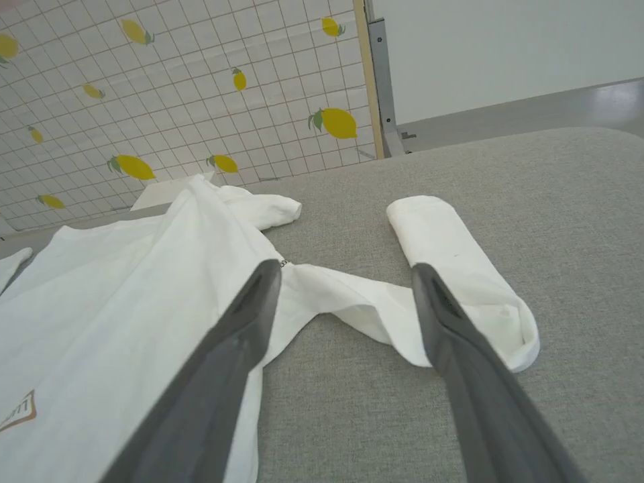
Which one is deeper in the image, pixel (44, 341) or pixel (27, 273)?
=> Pixel (27, 273) is further away.
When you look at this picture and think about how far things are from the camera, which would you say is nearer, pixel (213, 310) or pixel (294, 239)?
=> Pixel (213, 310), it seems.
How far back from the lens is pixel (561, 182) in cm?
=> About 28.2 cm.
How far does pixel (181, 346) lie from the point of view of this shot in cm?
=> That's 23.4 cm.
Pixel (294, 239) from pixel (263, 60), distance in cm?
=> About 61.6 cm, straight-line.
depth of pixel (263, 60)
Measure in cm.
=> Pixel (263, 60) sits about 74.9 cm away.
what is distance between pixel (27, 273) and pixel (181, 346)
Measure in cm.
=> 27.7 cm or so.
